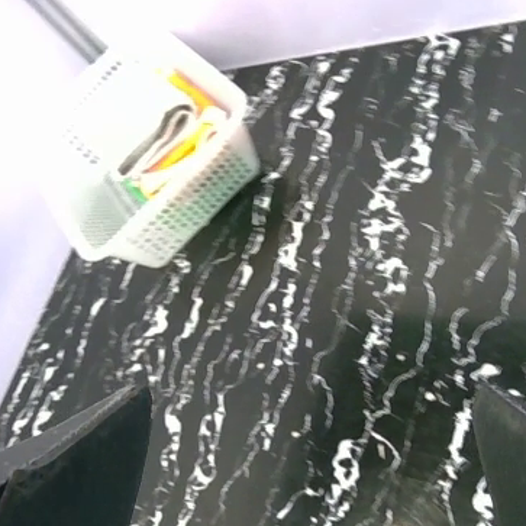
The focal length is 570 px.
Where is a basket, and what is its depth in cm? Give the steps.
Pixel: (103, 222)
Edges: (62, 228), (221, 74)
Apparent size = sqrt((221 - 62)^2 + (228 - 74)^2) = 221 px
Physical size ≈ 26.6 cm
Depth = focal length * physical size / apparent size = 570 * 26.6 / 221 = 68.6 cm
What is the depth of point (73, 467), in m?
0.10
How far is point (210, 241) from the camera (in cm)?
71.7
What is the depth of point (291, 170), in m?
0.70
